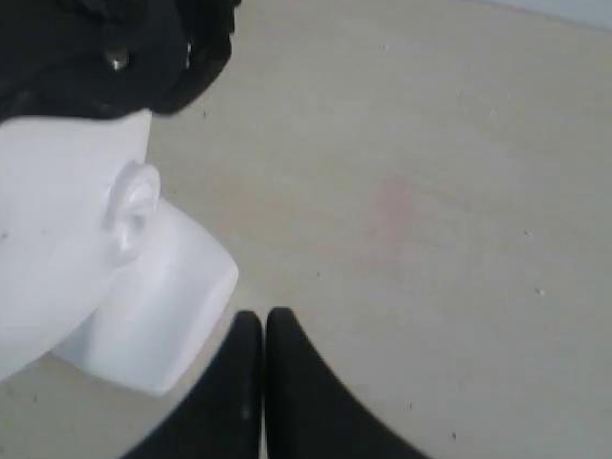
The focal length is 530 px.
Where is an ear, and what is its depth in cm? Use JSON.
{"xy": [132, 204], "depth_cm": 23.9}
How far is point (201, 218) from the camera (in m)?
0.507
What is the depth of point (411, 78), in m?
0.559
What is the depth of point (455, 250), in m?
0.473
